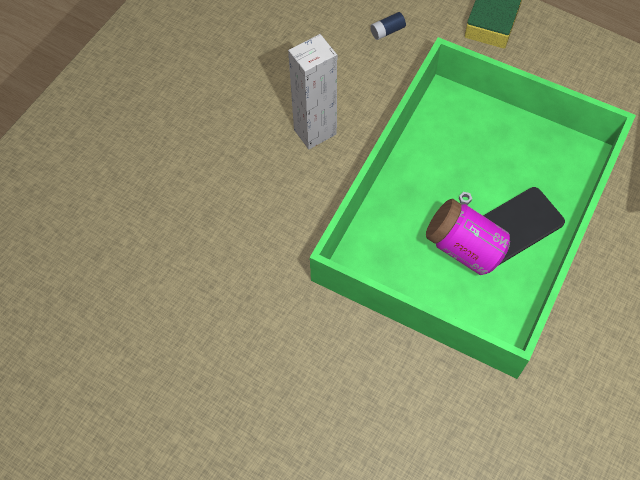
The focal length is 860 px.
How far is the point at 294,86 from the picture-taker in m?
1.161

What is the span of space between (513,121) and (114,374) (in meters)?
0.675

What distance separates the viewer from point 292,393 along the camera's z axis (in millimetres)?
1096

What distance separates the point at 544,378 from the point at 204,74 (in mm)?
673

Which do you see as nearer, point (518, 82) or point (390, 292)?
point (390, 292)

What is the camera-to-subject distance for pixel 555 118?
1262 mm

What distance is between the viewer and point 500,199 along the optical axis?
1.213 meters

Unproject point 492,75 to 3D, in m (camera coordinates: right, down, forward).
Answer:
(0.252, -0.240, 1.250)

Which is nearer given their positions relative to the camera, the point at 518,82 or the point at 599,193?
the point at 599,193

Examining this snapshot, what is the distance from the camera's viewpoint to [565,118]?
1251 millimetres

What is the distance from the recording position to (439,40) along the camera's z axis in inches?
49.18

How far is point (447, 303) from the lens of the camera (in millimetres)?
1144

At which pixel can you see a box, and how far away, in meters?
(314,90), 1.138 meters

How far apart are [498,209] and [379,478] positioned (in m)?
0.407

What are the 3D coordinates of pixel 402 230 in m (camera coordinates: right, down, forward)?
(0.115, -0.013, 1.194)

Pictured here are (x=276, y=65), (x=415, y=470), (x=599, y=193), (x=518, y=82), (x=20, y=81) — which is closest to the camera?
(x=415, y=470)

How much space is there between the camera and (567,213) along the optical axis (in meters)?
1.202

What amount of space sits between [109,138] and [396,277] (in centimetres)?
47.5
